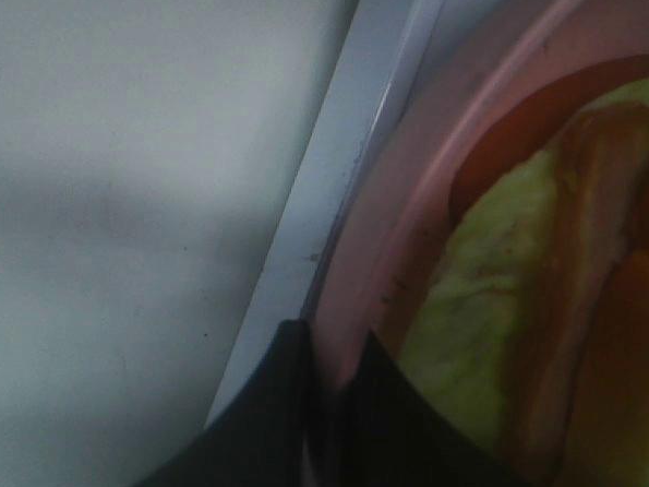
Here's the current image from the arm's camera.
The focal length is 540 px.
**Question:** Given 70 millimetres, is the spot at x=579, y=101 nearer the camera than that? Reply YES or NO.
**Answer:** NO

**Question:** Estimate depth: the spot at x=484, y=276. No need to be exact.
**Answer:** I'd estimate 131 millimetres.

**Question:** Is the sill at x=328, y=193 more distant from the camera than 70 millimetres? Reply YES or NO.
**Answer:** YES

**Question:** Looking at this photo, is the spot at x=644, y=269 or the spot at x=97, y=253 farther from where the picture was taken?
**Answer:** The spot at x=97, y=253 is farther.

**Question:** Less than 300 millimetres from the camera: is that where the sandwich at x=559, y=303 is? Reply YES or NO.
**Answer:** YES

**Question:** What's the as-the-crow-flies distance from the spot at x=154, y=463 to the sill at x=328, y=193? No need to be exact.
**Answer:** 112 millimetres or so.

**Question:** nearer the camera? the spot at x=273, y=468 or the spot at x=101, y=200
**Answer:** The spot at x=273, y=468 is nearer.

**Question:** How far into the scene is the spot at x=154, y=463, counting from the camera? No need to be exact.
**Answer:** 186 millimetres from the camera.

